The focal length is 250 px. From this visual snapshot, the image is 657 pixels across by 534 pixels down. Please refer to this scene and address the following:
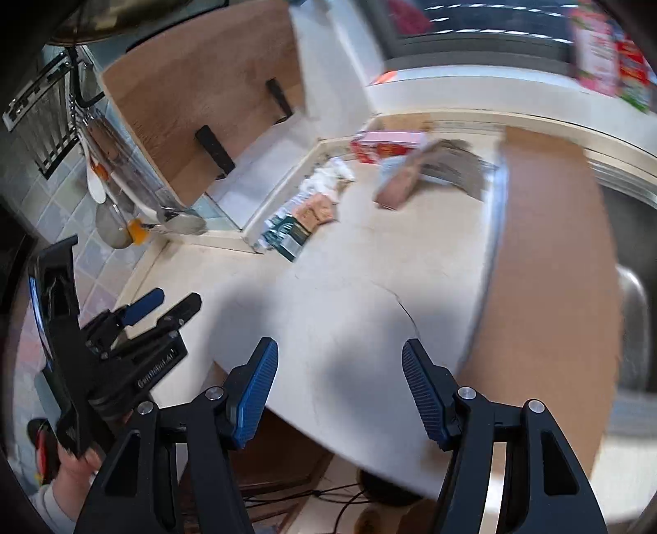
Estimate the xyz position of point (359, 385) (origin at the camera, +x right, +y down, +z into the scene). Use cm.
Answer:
(2.1, 9.2, 21.8)

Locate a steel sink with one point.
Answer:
[635, 329]

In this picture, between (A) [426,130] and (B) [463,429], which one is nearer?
(B) [463,429]

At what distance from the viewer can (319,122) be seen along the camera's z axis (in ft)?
1.498

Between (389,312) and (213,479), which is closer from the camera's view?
(213,479)

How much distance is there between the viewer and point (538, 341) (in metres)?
0.166

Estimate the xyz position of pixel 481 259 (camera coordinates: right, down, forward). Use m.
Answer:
(0.151, -0.024, 0.235)

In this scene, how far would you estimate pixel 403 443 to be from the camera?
0.576ft

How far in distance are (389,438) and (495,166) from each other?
38.1 centimetres

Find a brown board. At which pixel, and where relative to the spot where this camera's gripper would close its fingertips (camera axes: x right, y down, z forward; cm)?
[550, 296], offset (20.2, -2.4, 4.9)

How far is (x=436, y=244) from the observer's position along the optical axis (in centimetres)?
26.9

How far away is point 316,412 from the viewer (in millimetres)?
219

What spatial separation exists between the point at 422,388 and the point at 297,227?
314 mm

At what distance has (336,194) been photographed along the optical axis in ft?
1.296

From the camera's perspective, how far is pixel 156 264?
2.190 ft

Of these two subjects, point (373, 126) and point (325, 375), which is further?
point (373, 126)

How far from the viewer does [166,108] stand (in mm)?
195

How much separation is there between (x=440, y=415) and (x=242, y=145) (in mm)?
419

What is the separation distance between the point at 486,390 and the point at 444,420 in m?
0.138
